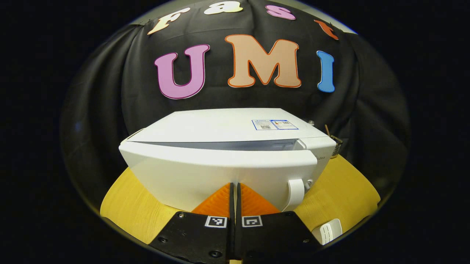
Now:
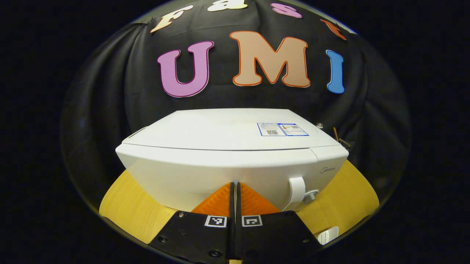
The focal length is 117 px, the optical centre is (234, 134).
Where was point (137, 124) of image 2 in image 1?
[135, 126]
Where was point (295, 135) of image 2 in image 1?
[286, 129]
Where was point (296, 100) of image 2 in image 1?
[288, 100]
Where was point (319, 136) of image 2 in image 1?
[308, 129]
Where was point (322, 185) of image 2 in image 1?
[316, 176]
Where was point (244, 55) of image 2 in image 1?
[238, 58]
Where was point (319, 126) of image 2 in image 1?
[310, 123]
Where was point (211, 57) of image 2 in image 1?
[207, 60]
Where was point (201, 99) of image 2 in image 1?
[198, 100]
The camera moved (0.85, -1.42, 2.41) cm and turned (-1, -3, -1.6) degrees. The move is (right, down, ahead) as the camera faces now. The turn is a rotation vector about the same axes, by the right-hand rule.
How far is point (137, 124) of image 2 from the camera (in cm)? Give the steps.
In image 1: (135, 126)
Lens distortion: too large to triangulate
Estimated depth ~ 54.2 cm
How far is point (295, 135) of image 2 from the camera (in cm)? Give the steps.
In image 1: (286, 129)
Lens distortion: too large to triangulate
Estimated depth ~ 17.3 cm
